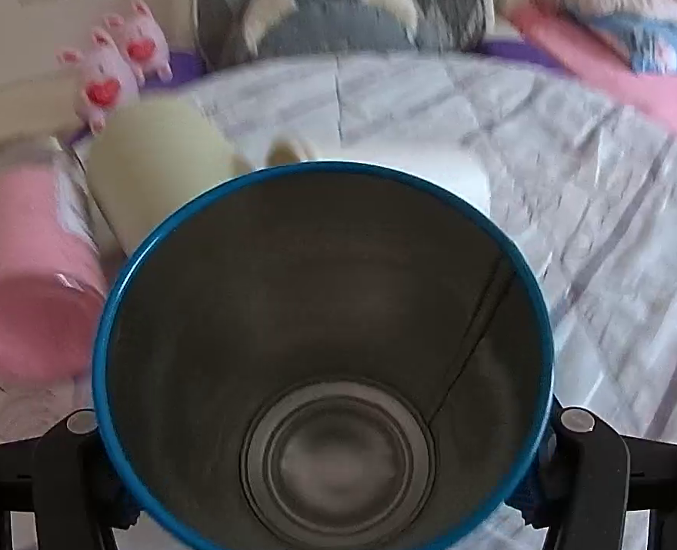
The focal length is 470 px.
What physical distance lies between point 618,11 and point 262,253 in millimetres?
1177

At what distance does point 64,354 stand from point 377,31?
0.860 meters

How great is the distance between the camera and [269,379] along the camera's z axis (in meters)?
0.108

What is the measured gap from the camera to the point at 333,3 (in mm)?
834

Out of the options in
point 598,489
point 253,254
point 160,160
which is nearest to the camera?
point 598,489

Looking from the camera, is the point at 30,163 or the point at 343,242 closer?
the point at 343,242

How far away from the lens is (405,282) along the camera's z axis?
90mm

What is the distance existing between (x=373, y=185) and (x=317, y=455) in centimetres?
7.0

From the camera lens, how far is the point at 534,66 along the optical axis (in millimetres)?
799

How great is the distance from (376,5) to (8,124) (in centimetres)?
99.6

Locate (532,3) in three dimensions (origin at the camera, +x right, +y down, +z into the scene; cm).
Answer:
(53.9, -71.5, 105.4)

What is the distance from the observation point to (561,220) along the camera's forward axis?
0.833ft

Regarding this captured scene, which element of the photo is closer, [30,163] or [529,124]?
[30,163]

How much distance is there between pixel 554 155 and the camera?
1.004ft

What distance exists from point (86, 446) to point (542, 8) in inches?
54.20

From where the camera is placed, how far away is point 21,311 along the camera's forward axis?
0.510 ft

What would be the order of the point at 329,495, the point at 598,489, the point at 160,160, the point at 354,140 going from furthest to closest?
the point at 354,140 → the point at 160,160 → the point at 329,495 → the point at 598,489

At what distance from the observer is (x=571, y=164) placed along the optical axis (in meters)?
0.296

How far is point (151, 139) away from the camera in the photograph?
202 mm

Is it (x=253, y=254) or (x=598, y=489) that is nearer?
(x=598, y=489)

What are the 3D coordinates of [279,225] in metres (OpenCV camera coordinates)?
(-0.011, -0.009, 0.084)

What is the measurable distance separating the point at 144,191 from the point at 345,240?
0.137 metres

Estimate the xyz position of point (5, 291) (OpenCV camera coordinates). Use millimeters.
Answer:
(-125, 11, 147)
